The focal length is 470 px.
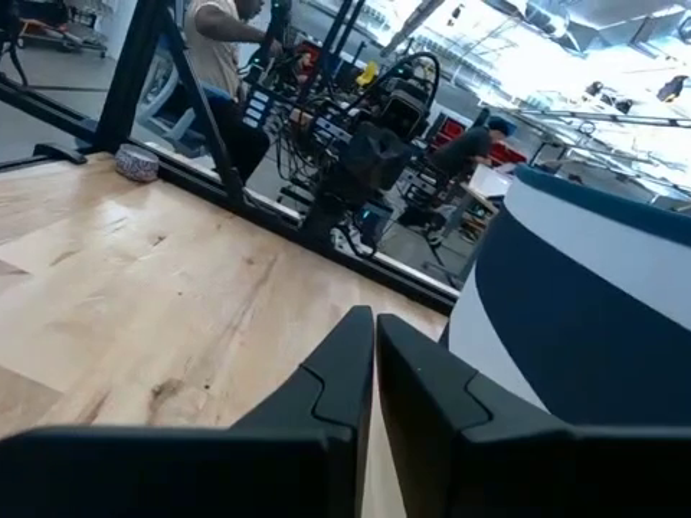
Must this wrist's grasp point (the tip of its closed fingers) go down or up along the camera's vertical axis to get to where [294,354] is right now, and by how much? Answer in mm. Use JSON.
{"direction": "down", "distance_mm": 74}

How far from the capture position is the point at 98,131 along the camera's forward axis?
0.733 m

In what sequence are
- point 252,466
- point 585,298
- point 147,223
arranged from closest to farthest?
point 252,466 → point 585,298 → point 147,223

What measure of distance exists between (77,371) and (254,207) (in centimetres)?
48.5

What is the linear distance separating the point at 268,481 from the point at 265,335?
0.431 m

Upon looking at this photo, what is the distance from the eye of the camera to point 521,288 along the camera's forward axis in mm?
296

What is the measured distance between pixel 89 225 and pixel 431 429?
51.6 centimetres

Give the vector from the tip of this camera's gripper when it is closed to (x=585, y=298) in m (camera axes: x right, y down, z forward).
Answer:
(0.114, 0.001, 0.127)

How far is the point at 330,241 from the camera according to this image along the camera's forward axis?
2.548 feet

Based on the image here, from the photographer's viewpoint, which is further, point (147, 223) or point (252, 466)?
point (147, 223)

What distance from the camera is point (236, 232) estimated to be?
2.240ft

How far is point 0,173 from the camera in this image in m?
0.498

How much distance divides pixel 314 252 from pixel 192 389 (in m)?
0.443

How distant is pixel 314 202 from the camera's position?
2.504 ft

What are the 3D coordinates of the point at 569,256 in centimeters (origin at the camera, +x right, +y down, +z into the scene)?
(12.0, -0.1, 25.7)

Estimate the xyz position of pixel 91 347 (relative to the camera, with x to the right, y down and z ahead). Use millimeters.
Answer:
(-184, 64, 328)

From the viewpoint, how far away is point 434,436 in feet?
0.210

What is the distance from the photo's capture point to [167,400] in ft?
1.046

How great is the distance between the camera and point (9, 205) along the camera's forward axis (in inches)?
17.51

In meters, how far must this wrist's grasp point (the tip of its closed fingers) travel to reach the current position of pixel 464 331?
0.282

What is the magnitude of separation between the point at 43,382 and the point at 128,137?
0.574 metres

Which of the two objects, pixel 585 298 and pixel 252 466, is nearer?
pixel 252 466

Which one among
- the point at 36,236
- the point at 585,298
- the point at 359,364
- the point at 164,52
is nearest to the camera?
the point at 359,364

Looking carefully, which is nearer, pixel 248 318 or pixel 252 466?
pixel 252 466

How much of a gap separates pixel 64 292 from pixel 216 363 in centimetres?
13.7

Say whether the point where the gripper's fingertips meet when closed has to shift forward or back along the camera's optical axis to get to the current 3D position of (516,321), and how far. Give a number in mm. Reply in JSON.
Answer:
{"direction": "forward", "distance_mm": 182}

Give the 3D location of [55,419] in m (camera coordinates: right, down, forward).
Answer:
(-0.170, 0.094, 0.262)
